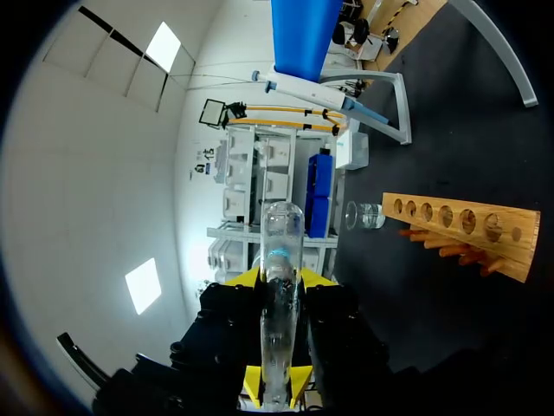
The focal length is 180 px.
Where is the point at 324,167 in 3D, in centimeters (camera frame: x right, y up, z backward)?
(42.1, 33.6, -172.3)

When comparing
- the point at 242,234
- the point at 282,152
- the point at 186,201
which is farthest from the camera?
the point at 186,201

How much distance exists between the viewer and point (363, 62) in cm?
180.4

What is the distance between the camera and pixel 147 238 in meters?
1.85

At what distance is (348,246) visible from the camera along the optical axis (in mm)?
601

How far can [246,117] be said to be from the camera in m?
2.03

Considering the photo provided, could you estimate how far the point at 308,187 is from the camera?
7.312 feet

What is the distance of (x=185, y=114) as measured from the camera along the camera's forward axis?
2.28 m

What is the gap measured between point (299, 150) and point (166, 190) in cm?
194.6

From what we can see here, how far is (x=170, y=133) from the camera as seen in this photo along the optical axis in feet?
7.00

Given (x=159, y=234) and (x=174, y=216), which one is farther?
(x=174, y=216)

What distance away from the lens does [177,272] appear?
8.435 ft

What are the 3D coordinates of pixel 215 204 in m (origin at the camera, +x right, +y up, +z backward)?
(-0.909, -0.024, -2.418)

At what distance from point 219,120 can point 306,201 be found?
1.39 meters

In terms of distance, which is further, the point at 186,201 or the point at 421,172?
the point at 186,201

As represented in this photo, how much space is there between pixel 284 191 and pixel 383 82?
57.79 inches

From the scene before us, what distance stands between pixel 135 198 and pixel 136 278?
943 millimetres
